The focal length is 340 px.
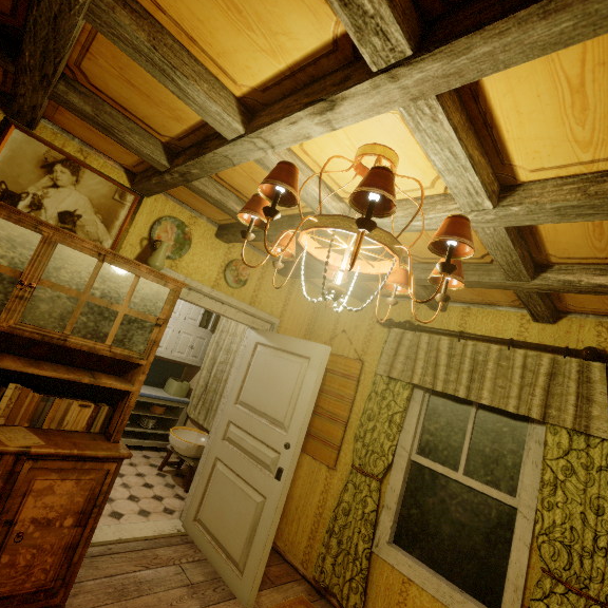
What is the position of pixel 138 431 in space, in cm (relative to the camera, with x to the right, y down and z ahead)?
(-243, 186, 497)

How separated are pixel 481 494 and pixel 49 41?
3829mm

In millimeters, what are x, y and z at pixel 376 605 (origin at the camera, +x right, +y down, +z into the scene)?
(587, 2457, 2874)

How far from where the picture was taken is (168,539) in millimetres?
3198

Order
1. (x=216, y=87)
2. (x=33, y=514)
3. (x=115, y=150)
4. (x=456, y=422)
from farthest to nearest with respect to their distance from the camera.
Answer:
(x=456, y=422)
(x=115, y=150)
(x=33, y=514)
(x=216, y=87)

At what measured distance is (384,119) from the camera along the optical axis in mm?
1376

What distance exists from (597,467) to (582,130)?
212 cm

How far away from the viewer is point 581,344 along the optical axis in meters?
2.57

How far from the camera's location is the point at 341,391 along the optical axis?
375 cm

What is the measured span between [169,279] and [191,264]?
0.64m

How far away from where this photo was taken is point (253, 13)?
3.60 feet

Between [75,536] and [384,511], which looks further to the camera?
[384,511]

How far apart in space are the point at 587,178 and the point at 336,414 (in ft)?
9.83

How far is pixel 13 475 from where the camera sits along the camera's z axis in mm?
1912

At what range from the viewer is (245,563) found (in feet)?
9.26

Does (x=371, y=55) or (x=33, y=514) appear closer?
(x=371, y=55)

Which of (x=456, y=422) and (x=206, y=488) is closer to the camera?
(x=456, y=422)

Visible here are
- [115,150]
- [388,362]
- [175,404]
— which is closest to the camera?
[115,150]

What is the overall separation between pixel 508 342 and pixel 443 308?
0.66m

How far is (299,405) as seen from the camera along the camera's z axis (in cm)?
299

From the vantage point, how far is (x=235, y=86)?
144 cm

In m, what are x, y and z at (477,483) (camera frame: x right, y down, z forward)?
(1.36, 1.41, 2.75)

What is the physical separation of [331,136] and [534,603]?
3.04m
